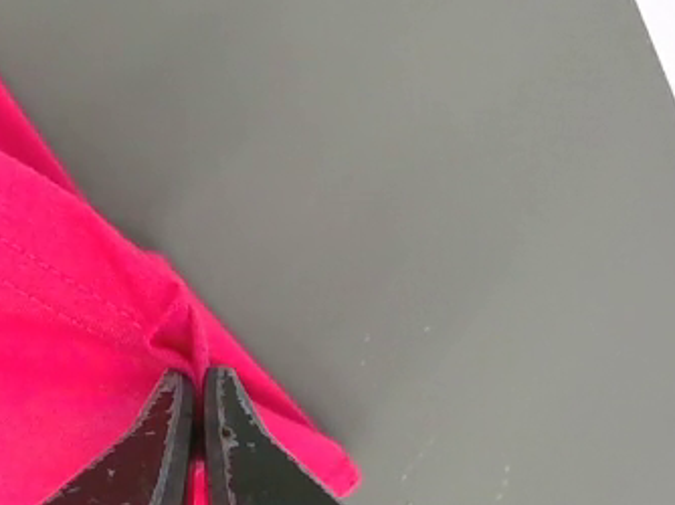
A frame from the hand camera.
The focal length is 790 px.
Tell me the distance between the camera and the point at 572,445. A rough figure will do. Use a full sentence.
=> The depth at the point at 572,445 is 34 cm.
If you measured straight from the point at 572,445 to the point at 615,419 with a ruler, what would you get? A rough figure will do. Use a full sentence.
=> The 3D distance between the point at 572,445 and the point at 615,419 comes to 3 cm.
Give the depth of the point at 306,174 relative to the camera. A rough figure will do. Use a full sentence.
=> The depth of the point at 306,174 is 25 cm.
